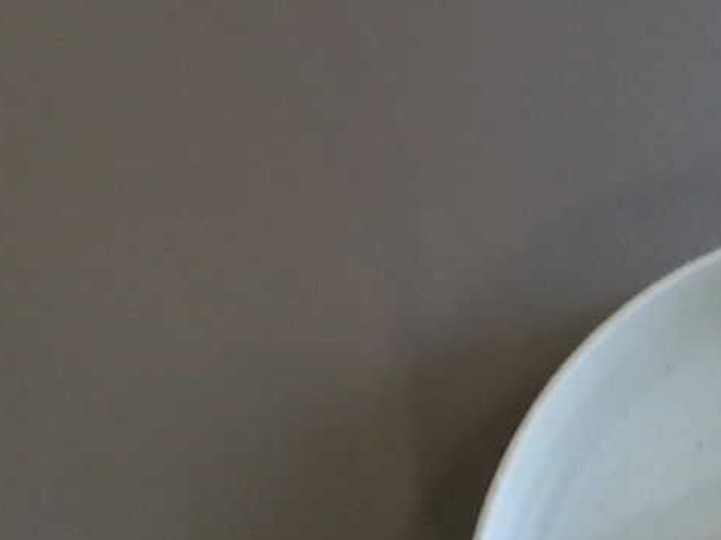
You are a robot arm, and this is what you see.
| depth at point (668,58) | 16.3 cm |
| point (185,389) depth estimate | 15.0 cm |
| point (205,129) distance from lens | 15.2 cm |
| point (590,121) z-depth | 16.1 cm |
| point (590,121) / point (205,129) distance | 8.5 cm |
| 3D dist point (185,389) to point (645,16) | 13.2 cm |
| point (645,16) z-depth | 16.3 cm |
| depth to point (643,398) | 15.0 cm |
